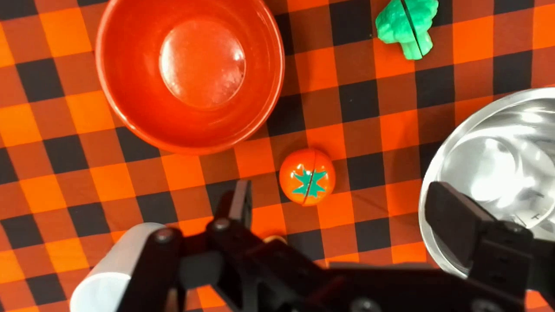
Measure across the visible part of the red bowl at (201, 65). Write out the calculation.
Physical size ≈ 16.4 cm
Edge pixels: (99, 77), (282, 77)
Size in pixels = 282 - 99 = 183 px
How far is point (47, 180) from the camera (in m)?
0.356
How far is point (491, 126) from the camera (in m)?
0.330
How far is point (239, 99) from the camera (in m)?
0.328
